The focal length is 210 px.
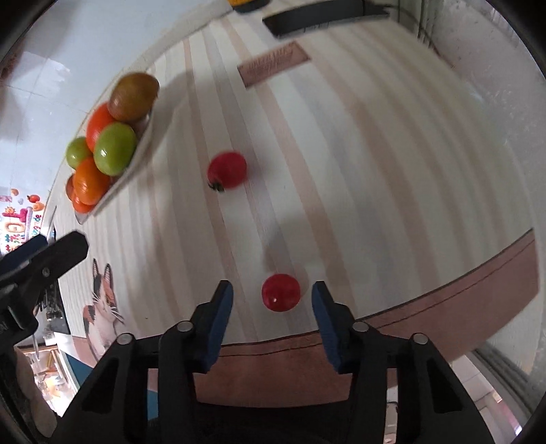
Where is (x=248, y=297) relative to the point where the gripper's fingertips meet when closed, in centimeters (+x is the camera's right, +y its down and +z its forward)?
(-1.9, 1.6, 3.5)

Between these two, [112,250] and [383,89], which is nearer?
[383,89]

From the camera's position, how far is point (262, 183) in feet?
0.545

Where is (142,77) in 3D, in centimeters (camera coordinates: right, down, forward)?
(-14.2, -17.0, 15.2)

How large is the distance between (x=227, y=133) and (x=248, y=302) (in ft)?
0.504

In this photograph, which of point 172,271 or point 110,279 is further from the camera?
point 110,279

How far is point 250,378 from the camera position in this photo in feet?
0.524

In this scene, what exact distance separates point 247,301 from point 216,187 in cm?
9.4

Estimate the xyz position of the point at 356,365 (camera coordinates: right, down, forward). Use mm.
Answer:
(31, 49, 62)

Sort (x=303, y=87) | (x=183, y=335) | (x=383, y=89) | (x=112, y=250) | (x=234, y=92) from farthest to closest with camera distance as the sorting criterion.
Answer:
(x=112, y=250)
(x=234, y=92)
(x=303, y=87)
(x=383, y=89)
(x=183, y=335)

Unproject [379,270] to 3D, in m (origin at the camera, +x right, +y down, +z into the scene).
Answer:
(0.075, 0.026, 0.132)

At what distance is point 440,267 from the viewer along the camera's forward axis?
0.114 meters

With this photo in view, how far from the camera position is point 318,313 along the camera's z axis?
0.323ft

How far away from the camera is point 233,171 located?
0.155m

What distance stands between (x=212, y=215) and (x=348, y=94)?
0.529ft

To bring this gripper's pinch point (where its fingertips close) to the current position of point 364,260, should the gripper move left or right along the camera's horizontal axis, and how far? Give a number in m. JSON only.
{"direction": "right", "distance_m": 0.064}

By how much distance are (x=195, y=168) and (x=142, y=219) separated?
0.316ft

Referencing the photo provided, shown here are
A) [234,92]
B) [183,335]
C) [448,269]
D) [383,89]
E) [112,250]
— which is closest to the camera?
[183,335]

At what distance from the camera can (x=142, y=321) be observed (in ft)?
0.706

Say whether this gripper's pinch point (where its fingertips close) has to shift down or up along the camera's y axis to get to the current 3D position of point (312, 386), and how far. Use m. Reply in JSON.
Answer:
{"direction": "down", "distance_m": 0.092}

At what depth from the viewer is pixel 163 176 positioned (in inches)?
8.30

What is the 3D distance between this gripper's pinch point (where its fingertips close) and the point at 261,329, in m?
0.053

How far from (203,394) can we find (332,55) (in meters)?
0.389

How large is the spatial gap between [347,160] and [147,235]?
0.723 feet

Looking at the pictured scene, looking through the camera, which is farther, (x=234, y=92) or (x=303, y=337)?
(x=234, y=92)

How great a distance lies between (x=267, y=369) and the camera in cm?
15.5

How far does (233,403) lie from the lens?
0.539ft
